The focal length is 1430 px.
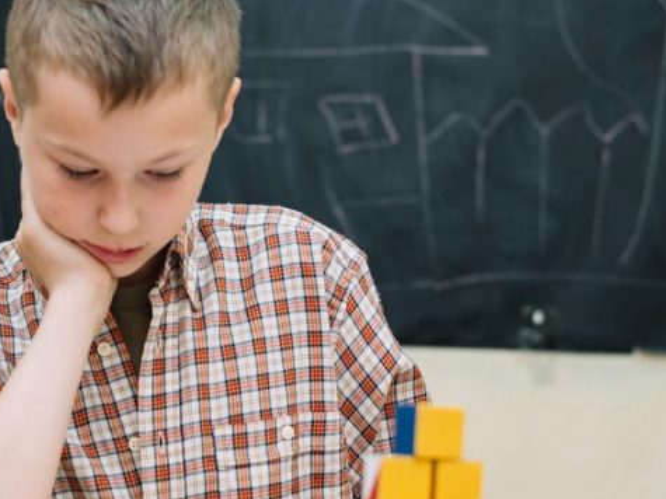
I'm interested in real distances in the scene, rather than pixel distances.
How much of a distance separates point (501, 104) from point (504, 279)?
30 cm

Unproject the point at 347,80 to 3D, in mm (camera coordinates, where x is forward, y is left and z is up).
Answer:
(2467, -24, 289)

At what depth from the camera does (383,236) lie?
2437 mm

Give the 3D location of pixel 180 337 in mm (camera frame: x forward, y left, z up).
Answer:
(1484, 158, -91)

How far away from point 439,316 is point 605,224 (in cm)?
33

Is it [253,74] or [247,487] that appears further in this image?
[253,74]

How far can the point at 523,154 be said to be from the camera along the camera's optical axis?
8.08 ft

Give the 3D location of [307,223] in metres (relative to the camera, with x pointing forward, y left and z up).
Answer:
(1.62, 0.03, 0.03)

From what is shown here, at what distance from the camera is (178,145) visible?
1.21 metres

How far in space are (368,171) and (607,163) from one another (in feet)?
1.36

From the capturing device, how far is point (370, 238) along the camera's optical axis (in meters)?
2.43

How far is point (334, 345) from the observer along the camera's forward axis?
154cm

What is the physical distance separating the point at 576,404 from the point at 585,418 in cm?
3

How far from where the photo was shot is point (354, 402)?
1551mm

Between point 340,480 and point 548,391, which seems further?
point 548,391

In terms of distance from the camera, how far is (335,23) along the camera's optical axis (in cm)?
247

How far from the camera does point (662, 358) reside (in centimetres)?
246

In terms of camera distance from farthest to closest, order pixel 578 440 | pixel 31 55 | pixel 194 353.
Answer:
1. pixel 578 440
2. pixel 194 353
3. pixel 31 55

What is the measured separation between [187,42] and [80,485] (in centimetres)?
45

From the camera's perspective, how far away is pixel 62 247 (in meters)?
1.35

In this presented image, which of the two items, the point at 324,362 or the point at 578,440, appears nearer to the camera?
the point at 324,362

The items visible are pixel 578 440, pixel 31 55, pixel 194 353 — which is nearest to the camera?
pixel 31 55

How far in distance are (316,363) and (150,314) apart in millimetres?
183
